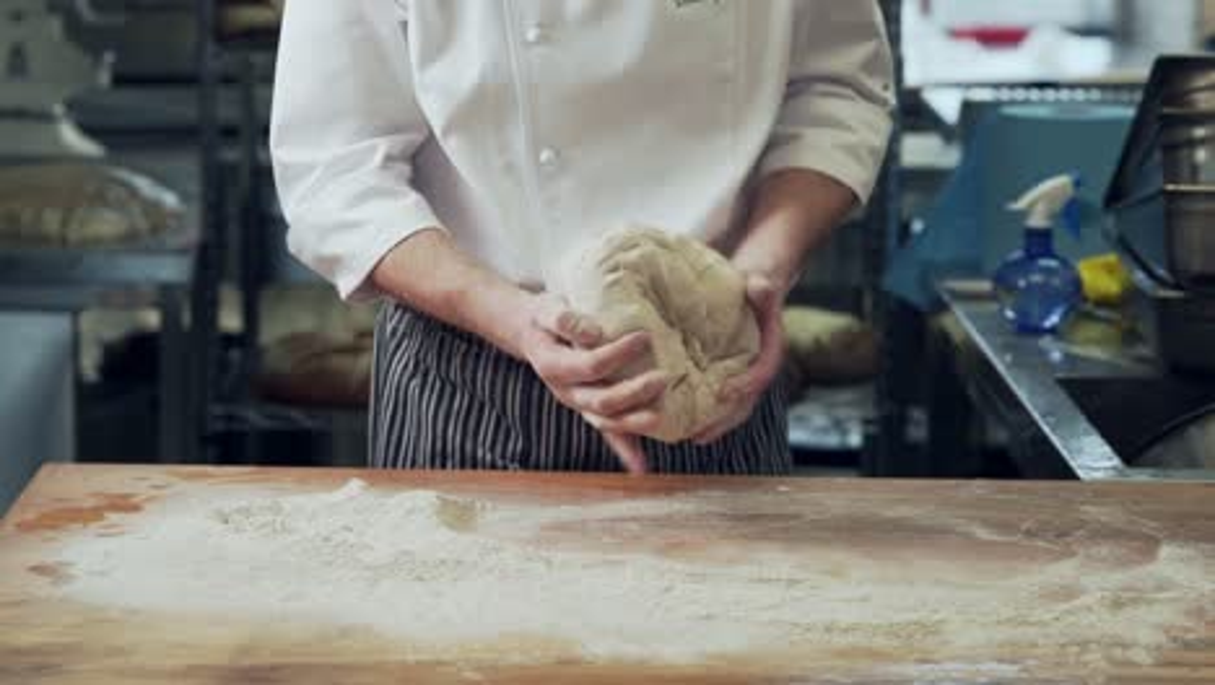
How far from the camera would you say the striped apron is, in feet? Digits only.
10.5

How far from the camera would you say the ball of dough is, in feet? Digits only.
10.3

How far from the camera would you say pixel (364, 66) is, in feet? Digits only.
10.6

